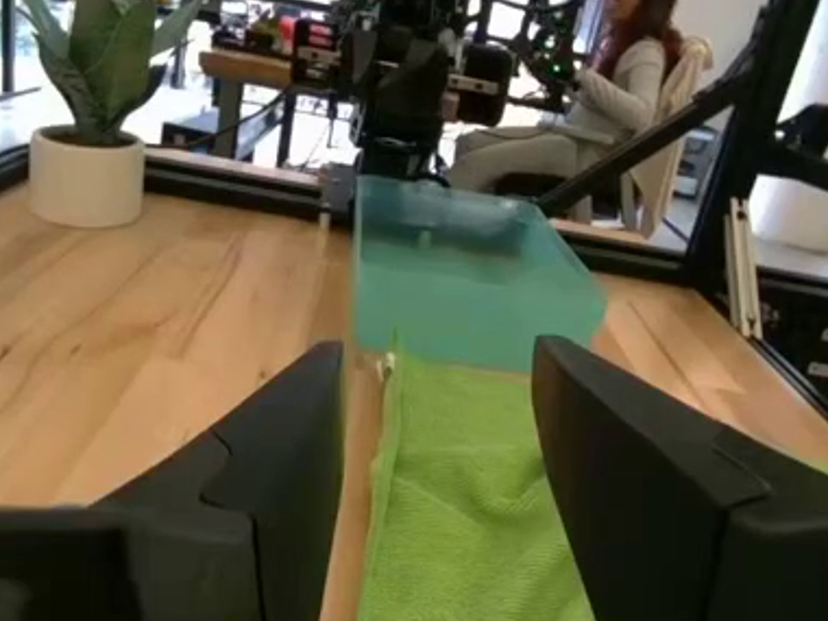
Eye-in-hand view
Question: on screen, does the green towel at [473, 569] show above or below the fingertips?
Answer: below

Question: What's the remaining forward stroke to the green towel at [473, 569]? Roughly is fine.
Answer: 15 centimeters

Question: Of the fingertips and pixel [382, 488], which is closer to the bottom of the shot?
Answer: pixel [382, 488]

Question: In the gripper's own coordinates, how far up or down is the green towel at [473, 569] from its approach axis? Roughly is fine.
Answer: 19 centimeters down

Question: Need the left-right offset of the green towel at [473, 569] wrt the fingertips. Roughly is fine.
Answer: 4 centimeters right

